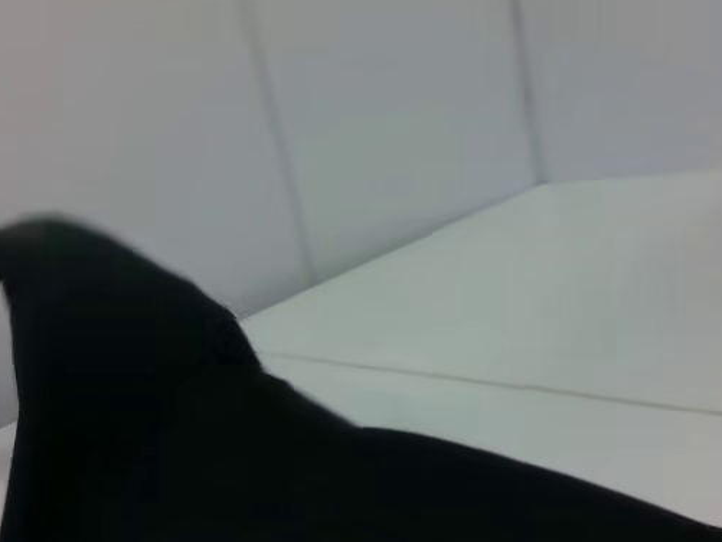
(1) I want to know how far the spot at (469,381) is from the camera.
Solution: 0.592 m
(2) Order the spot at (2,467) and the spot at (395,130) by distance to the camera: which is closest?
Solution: the spot at (2,467)
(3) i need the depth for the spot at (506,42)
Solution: 1.164 m
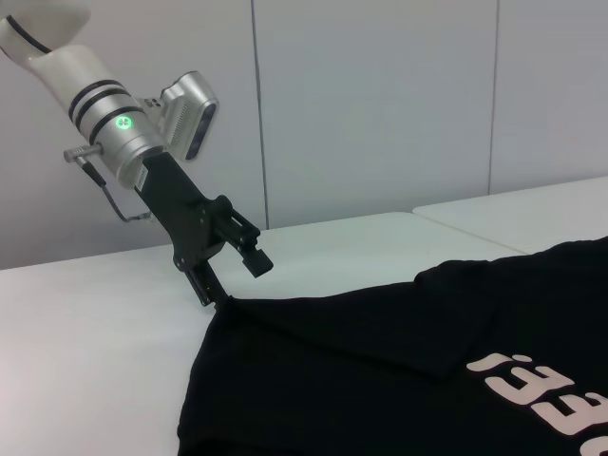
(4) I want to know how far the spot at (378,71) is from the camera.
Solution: 0.874 m
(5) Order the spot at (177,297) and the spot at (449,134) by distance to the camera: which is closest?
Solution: the spot at (177,297)
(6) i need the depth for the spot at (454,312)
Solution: 0.501 m
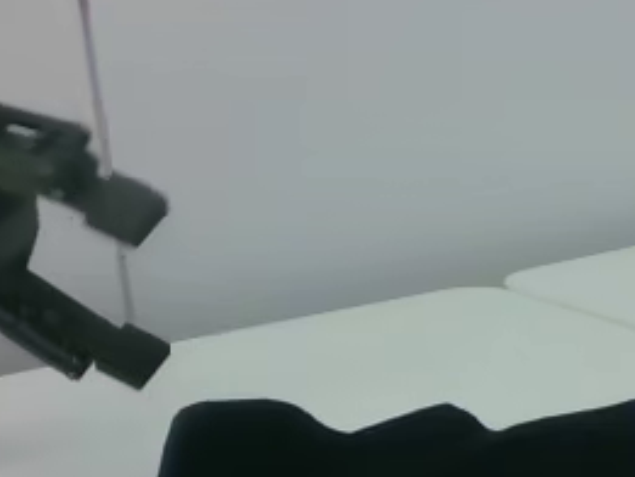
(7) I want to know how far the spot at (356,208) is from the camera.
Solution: 0.913 m
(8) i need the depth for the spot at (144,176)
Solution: 0.863 m
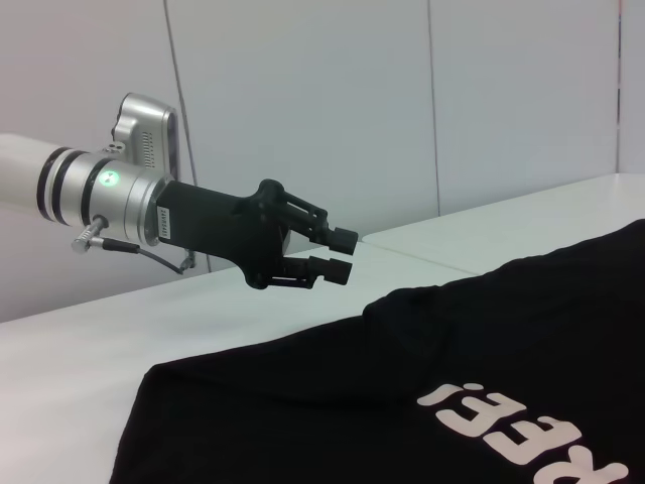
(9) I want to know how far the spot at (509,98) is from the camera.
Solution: 1.023 m
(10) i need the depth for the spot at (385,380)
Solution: 0.447 m
